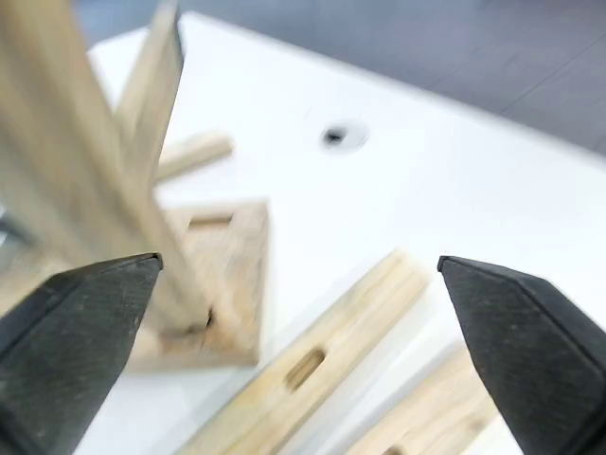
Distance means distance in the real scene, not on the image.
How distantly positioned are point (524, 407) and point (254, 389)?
0.147 meters

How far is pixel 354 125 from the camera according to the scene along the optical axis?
1.270ft

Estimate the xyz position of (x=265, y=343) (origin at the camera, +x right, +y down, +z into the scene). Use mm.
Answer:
(-26, 72, 207)

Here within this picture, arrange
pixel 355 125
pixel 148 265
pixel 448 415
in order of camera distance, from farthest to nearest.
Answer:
pixel 355 125 > pixel 448 415 > pixel 148 265

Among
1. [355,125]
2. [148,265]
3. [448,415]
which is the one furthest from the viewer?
[355,125]

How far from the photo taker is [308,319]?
215 mm

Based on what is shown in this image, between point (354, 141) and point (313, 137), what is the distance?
54 millimetres

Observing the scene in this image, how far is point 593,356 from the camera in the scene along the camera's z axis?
0.164 ft

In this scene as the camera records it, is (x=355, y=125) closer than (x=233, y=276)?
No

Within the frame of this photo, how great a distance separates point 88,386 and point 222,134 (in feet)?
1.252

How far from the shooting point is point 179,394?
0.623 feet

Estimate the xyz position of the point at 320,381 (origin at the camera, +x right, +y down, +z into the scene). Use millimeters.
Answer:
(11, 85, 177)

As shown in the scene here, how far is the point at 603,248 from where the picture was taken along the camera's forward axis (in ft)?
0.780

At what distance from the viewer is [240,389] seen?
0.621 feet

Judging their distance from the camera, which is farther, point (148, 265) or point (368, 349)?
point (368, 349)

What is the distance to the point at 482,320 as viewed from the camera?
0.077 metres

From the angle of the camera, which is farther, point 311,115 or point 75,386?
point 311,115

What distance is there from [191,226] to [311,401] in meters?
0.175

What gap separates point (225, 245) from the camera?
0.786ft

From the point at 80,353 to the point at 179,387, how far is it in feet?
0.499

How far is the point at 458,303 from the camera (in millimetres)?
88

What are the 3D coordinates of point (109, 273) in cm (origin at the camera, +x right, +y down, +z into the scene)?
(-5.0, 0.8, 7.4)

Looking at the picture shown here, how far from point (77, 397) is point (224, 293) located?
0.148m
